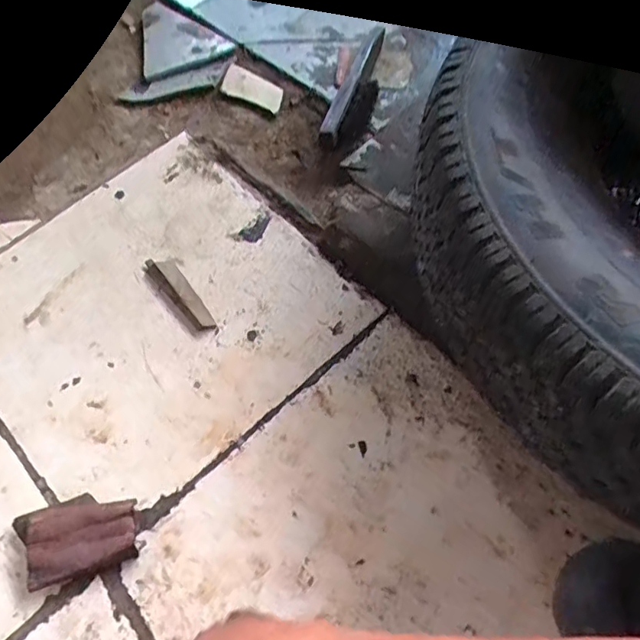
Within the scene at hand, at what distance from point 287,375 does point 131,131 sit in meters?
0.44

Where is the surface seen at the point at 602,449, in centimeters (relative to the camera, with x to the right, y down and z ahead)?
(20.5, 9.5, 42.6)

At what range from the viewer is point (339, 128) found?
2.432 ft

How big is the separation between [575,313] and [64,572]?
0.49 metres

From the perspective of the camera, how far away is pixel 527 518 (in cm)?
55.8

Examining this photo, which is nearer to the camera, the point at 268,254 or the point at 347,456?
the point at 347,456

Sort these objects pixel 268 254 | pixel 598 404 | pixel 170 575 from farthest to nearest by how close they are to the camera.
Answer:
pixel 268 254
pixel 170 575
pixel 598 404

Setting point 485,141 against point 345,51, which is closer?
point 485,141

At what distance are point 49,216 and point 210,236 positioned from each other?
221 mm

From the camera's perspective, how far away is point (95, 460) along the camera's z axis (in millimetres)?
603

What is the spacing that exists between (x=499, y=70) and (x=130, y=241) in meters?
0.47

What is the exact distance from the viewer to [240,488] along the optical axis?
580mm

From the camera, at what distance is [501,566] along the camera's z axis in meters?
0.54

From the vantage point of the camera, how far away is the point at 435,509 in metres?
0.56

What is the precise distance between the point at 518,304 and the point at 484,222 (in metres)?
0.07

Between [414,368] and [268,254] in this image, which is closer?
[414,368]

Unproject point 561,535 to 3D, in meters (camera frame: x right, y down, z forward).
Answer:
(0.226, 0.202, 0.548)

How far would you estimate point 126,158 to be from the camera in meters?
0.80

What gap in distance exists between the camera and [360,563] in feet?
1.78

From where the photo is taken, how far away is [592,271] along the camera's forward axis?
431mm

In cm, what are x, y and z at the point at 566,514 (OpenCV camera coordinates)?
(23.3, 18.4, 55.4)

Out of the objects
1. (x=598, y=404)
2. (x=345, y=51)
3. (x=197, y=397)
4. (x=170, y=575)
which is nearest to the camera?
(x=598, y=404)

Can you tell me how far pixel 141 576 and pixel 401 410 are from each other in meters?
0.30
